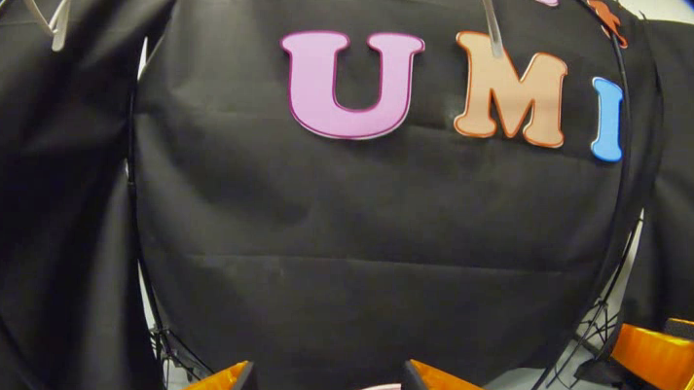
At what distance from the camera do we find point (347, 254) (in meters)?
0.662

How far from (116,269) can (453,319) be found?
0.817m

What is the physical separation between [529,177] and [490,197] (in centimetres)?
12.2

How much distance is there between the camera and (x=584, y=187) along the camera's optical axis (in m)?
0.634

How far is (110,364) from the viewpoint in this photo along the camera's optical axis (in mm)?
411

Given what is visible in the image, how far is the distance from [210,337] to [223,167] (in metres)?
0.500

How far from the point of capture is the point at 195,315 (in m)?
0.659

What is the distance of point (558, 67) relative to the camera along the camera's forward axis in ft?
1.975

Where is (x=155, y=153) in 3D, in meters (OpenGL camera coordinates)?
(-0.411, 0.118, -0.580)

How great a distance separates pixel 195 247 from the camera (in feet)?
2.049

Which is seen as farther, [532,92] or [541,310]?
[541,310]

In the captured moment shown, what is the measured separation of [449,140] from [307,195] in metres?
0.333

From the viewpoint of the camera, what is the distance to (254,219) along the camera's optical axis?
2.093ft

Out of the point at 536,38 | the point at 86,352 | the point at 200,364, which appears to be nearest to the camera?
the point at 86,352

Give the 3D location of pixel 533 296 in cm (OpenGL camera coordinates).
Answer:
(52.4, -29.3, -70.4)

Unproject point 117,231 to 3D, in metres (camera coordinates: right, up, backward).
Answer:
(-0.489, -0.071, -0.529)

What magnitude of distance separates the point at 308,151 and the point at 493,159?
40.8 centimetres

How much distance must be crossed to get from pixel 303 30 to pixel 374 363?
938 mm

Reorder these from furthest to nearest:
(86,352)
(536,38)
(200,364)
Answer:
(200,364)
(536,38)
(86,352)

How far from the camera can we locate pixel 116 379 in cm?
40.6

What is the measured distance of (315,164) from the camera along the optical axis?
0.637 metres

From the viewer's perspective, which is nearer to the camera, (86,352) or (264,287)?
(86,352)

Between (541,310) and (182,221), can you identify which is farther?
(541,310)
